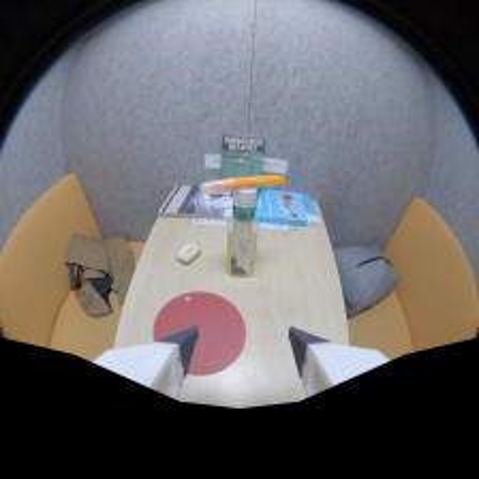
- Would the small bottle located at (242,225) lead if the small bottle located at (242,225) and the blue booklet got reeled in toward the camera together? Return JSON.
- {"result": "yes"}
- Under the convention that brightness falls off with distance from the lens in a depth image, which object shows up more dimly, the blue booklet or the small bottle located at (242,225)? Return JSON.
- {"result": "the blue booklet"}
